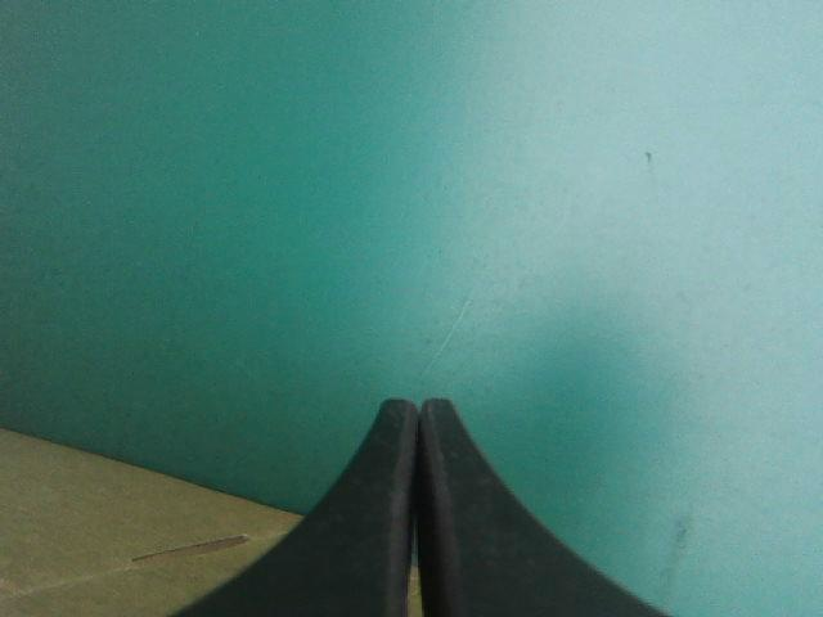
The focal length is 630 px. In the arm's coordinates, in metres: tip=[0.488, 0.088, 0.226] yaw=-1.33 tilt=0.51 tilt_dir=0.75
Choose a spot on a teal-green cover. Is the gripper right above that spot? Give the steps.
Teal-green cover: at (287, 215)
Spot straight below the gripper: (504, 384)
Gap right in the picture ~ -0.102 m
Gap up in the picture ~ 0.075 m
Picture right, in the arm's axes = (cos(yaw), sin(yaw)) = (cos(-1.33), sin(-1.33)) = (0.238, -0.971)
Picture up, in the arm's axes = (-sin(yaw), cos(yaw)) = (0.971, 0.238)
Move = gap right * picture right + gap up * picture up = -0.102 * (0.238, -0.971) + 0.075 * (0.971, 0.238) = (0.049, 0.117) m
Target = tip + move = (0.488, 0.088) + (0.049, 0.117) = (0.537, 0.205) m
Length of the move = sqrt(0.049**2 + 0.117**2) = 0.127 m
Lined up (within 0.02 m)? 0.127 >= 0.02, so no
